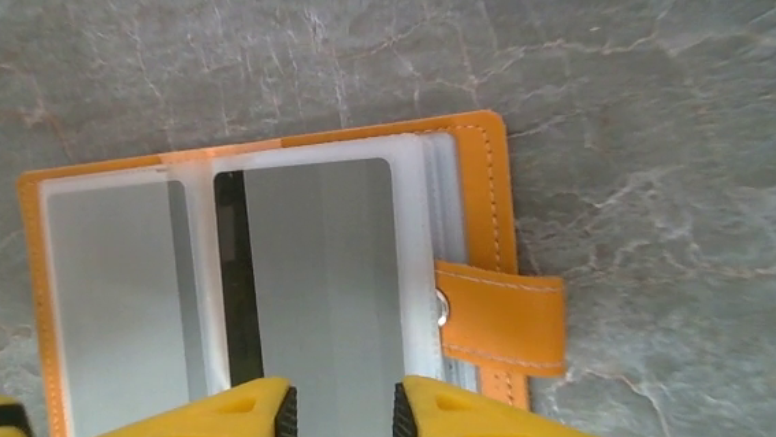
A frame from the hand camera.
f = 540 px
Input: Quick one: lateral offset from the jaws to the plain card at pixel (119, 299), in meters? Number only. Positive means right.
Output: -0.070
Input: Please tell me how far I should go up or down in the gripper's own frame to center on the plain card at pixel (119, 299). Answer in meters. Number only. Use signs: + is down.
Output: 0.028
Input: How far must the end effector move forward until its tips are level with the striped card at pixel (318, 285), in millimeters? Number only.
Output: 44
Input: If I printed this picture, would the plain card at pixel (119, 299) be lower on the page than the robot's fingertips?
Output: no
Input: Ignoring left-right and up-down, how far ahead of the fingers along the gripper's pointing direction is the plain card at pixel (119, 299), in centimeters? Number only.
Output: 6.7
